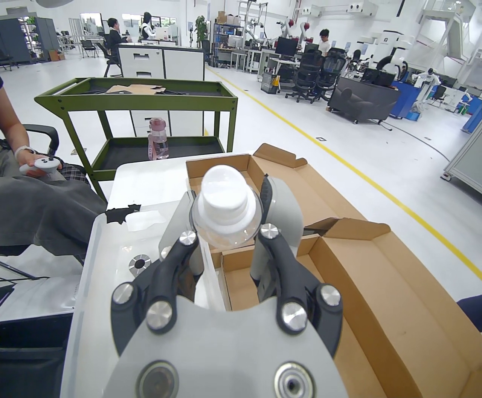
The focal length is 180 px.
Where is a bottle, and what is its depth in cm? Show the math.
Location: (158, 149)
Edge pixels: (148, 138), (167, 138)
Size in pixels = 167 − 148 = 19 px
Actual size ≈ 9.3 cm
Distance = focal length × actual size ÷ size in pixels = 180 × 9.3 ÷ 19 = 88.1 cm
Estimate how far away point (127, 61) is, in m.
1.397
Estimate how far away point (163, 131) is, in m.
0.923
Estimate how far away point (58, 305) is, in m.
0.483
